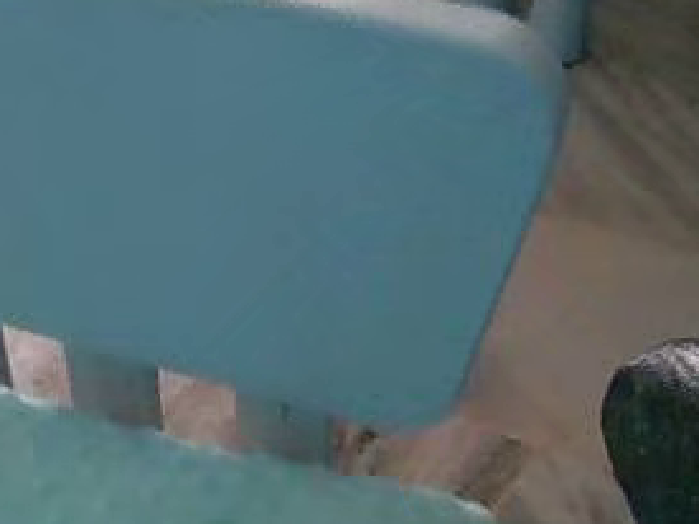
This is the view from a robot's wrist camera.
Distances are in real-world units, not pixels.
From pixel x=496, y=189 to pixel x=618, y=451 it is 25.6 cm.
The depth of pixel x=496, y=189 is 35.9 cm.
For pixel x=540, y=433 versus pixel x=194, y=75, the deeper object is pixel x=540, y=433.
The distance from the camera to pixel x=72, y=19 is 36.8 cm.
